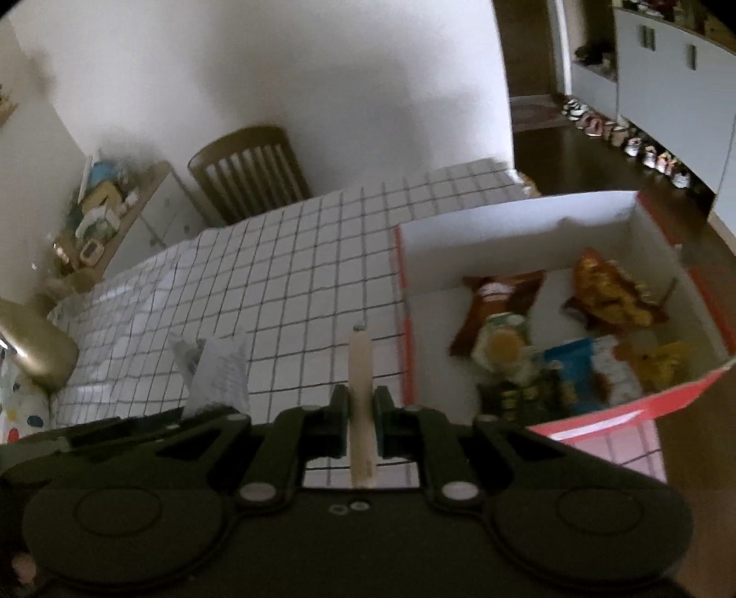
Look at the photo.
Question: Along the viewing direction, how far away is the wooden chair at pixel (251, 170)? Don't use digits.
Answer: One thousand one hundred forty-five millimetres.

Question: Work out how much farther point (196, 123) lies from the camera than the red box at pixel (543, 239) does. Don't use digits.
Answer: Six hundred seventy-one millimetres.

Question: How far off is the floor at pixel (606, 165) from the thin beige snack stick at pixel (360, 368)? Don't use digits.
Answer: Two thousand two hundred thirty-one millimetres.

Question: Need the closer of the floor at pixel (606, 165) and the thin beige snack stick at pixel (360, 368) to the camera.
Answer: The thin beige snack stick.

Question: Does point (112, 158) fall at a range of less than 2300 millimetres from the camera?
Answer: Yes.

